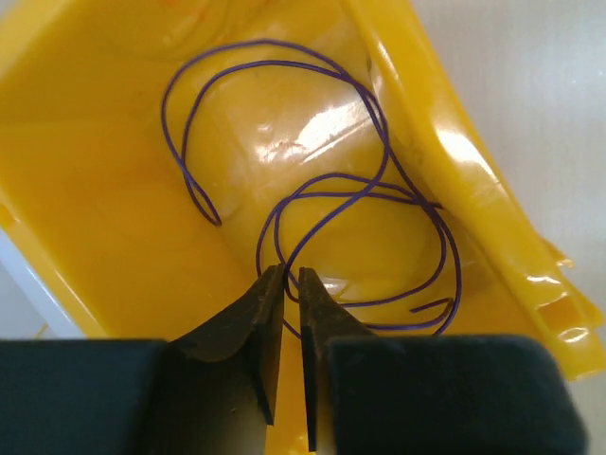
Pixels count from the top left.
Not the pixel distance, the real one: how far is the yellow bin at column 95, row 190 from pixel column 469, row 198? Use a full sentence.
Measured point to point, the yellow bin at column 95, row 190 and pixel column 469, row 198 are 4.7in apart.

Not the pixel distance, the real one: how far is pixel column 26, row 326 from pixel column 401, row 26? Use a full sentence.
Measured point to point, pixel column 26, row 326 and pixel column 401, row 26 are 10.5in apart.

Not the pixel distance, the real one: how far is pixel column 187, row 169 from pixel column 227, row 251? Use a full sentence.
Measured point to point, pixel column 187, row 169 and pixel column 227, row 251 are 1.7in apart.

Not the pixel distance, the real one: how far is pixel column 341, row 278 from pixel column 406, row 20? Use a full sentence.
Measured point to point, pixel column 341, row 278 and pixel column 406, row 20 are 4.6in apart.

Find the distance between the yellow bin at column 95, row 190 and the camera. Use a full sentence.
Looking through the camera, the yellow bin at column 95, row 190 is about 5.1in away.

